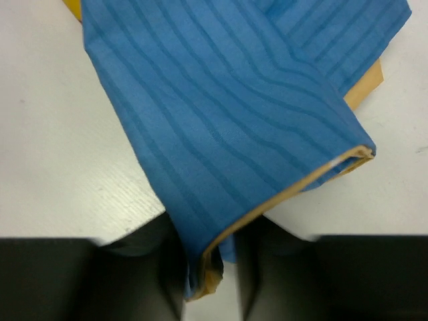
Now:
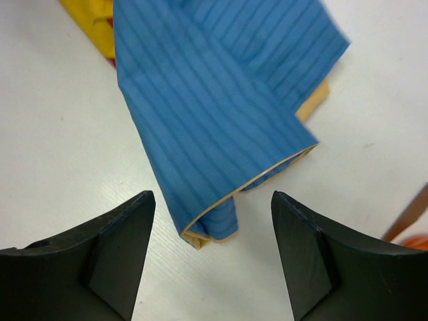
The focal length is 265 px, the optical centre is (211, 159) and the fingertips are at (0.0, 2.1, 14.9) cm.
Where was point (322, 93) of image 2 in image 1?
[373, 80]
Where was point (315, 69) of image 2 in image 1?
[367, 42]
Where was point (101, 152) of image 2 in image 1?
[75, 149]
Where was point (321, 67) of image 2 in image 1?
[375, 41]
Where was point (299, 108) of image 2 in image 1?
[345, 95]
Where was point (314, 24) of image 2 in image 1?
out of view
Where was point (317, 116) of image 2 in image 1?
[364, 108]
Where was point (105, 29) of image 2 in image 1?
out of view
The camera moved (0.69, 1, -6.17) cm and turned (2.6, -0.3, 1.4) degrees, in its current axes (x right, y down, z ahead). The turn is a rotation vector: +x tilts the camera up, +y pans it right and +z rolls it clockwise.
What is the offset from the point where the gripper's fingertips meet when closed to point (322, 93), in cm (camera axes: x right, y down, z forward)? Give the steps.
Same point in image 1: (373, 80)
Lens distortion: small
Without the rotation = (373, 80) rotated by (-2.6, 0.3, -1.4) degrees = (371, 89)
Disparity in x = 371 − 322 = 49 px
Pixels from centre = 371 − 211 = 160 px
Depth = (focal length × move right − pixels from centre × move ahead) ÷ disparity = (265 × 0.69 − 160 × (-6.17)) ÷ 49 = (182.85 − (-987.2)) ÷ 49 = 1170.05 ÷ 49 = 23.9 cm
Right of the camera = (x − centre x) × depth ÷ focal length = (322 − 211) × 23.9 ÷ 265 = 10.0 cm
Down from the camera = (y − centre y) × depth ÷ focal length = (93 − 159) × 23.9 ÷ 265 = -6.0 cm
From the fingertips = (right, down, depth) − fingertips = (10.0, -6.0, 23.9) − (0.0, 2.1, 14.9) = (10.0, -8.1, 9.0) cm
Would the fingertips close on that exact spot? no
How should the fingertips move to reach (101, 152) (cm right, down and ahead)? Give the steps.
Same point in image 1: (75, 149)
Lens distortion: small
Without the rotation = (75, 149) rotated by (-2.6, 0.3, -1.4) degrees = (77, 164)
Disparity in x = 77 − 101 = -24 px
Pixels from centre = 77 − 211 = -134 px
Depth = (focal length × move right − pixels from centre × move ahead) ÷ disparity = (265 × 0.69 − (-134) × (-6.17)) ÷ (-24) = (182.85 − 826.78) ÷ (-24) = -643.93 ÷ (-24) = 26.8 cm
Right of the camera = (x − centre x) × depth ÷ focal length = (101 − 211) × 26.8 ÷ 265 = -11.1 cm
Down from the camera = (y − centre y) × depth ÷ focal length = (152 − 159) × 26.8 ÷ 265 = -0.7 cm
From the fingertips = (right, down, depth) − fingertips = (-11.1, -0.7, 26.8) − (0.0, 2.1, 14.9) = (-11.1, -2.8, 11.9) cm
Would the fingertips close on that exact spot? no
